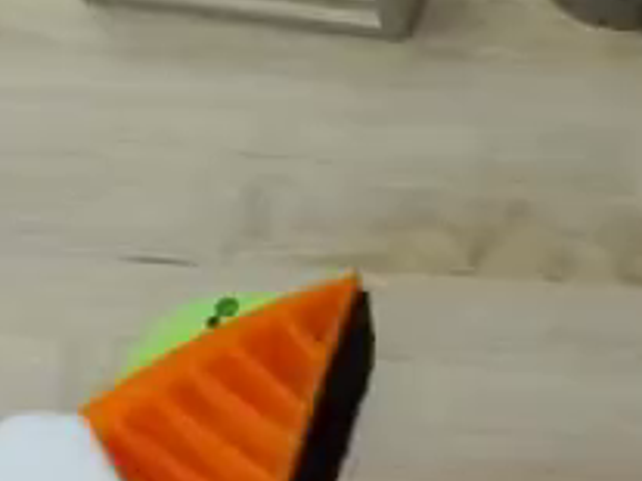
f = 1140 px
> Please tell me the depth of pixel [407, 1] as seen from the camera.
roughly 0.616 m
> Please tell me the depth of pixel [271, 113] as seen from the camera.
roughly 0.607 m
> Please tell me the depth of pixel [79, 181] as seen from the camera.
roughly 0.606 m
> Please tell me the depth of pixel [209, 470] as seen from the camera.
roughly 0.148 m
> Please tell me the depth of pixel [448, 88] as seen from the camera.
roughly 0.594 m
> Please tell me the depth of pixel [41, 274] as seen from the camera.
roughly 0.577 m
